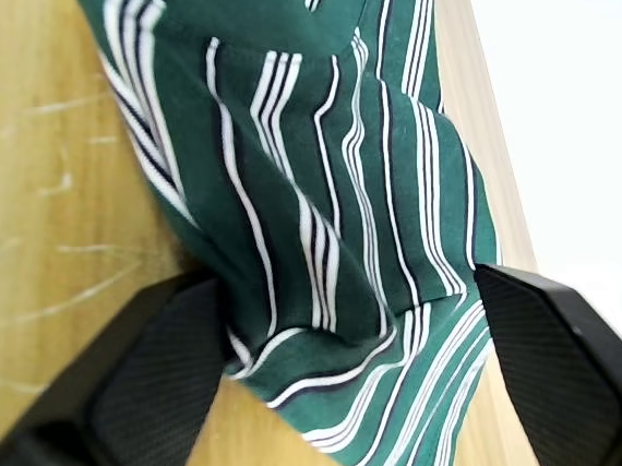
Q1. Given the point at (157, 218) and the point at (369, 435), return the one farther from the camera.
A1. The point at (369, 435) sits farther back.

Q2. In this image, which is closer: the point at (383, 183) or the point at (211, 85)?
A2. Pretty sure it's the point at (211, 85).

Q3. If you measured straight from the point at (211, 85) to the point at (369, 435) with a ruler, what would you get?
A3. ~13.6 cm

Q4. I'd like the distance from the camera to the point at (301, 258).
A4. The camera is 9.8 cm from the point at (301, 258).

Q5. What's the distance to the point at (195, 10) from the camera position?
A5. The camera is 9.3 cm from the point at (195, 10).

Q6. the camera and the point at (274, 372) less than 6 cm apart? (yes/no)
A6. No

